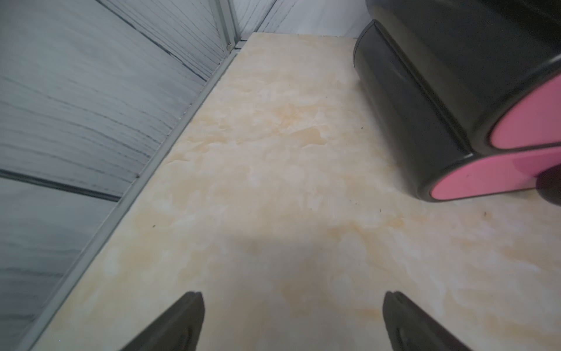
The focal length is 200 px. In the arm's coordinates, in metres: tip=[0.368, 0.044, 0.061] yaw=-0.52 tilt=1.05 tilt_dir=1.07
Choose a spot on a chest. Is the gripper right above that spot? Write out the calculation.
Chest: at (440, 91)
Spot straight below the gripper: (288, 303)
Gap right in the picture: about 0.104 m
Gap up in the picture: about 0.109 m
Picture right, in the arm's axes = (cos(yaw), sin(yaw)) = (cos(-0.52), sin(-0.52)) = (0.868, -0.497)
Picture up, in the arm's axes = (-sin(yaw), cos(yaw)) = (0.497, 0.868)
Move = gap right * picture right + gap up * picture up = 0.104 * (0.868, -0.497) + 0.109 * (0.497, 0.868) = (0.144, 0.043) m
New position = tip + move = (0.368, 0.044) + (0.144, 0.043) = (0.512, 0.087) m
Distance to move = sqrt(0.144^2 + 0.043^2) = 0.150 m
Lined up (within 0.02 m)? 0.150 >= 0.02, so no
